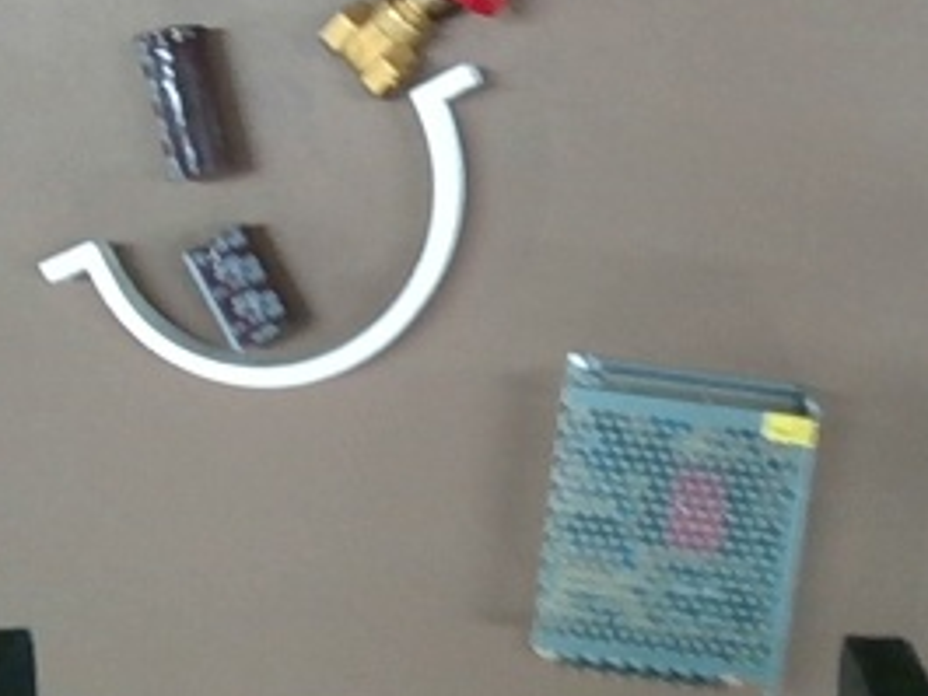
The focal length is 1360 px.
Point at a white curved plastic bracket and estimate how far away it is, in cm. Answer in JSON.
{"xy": [85, 260], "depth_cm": 57.4}
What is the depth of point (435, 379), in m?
0.578
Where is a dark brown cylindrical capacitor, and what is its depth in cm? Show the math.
Position in the image: (180, 57)
Opposite edges: (171, 30), (201, 177)
Apparent size = √((201 − 171)² + (177 − 30)²) = 150 px
Actual size ≈ 6.2 cm
Depth = focal length × actual size ÷ apparent size = 1360 × 6.2 ÷ 150 = 56.2 cm
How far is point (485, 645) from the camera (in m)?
0.585
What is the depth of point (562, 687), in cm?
58.4
